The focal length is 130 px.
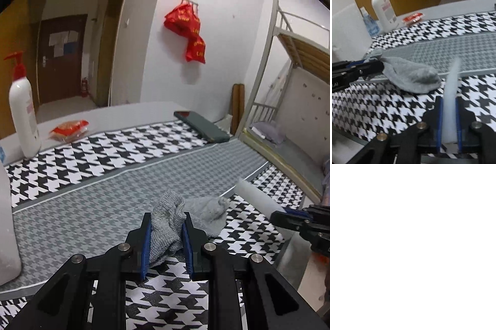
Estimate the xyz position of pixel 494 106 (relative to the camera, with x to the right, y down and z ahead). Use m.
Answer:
(0.092, 0.032, 0.132)

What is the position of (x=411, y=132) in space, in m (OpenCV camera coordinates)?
(-0.003, 0.030, 0.076)

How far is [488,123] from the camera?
12.3 centimetres

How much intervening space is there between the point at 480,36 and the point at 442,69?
11.0cm

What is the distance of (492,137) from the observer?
58 millimetres

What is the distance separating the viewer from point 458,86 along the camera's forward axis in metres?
0.17

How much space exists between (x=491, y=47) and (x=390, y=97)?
19.7 centimetres

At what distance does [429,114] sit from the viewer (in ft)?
0.31

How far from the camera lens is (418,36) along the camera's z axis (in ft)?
1.07

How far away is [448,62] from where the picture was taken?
0.707ft

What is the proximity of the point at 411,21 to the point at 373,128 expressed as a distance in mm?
341

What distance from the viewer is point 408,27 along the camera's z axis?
402 millimetres

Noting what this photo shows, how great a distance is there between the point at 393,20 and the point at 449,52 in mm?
298

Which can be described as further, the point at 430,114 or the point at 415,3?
the point at 415,3

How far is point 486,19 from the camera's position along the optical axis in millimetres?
263

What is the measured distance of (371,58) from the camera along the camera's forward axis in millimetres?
199

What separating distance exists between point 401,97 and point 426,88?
1.79 inches

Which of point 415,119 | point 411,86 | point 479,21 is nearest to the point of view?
point 415,119

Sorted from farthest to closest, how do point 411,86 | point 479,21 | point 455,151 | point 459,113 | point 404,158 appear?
point 479,21 → point 411,86 → point 455,151 → point 459,113 → point 404,158

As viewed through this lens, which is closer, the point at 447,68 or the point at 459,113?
the point at 459,113

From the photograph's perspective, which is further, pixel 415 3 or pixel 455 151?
pixel 415 3

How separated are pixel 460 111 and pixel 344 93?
0.978 feet

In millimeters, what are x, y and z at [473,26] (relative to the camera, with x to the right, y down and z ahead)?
(136, -131, 262)
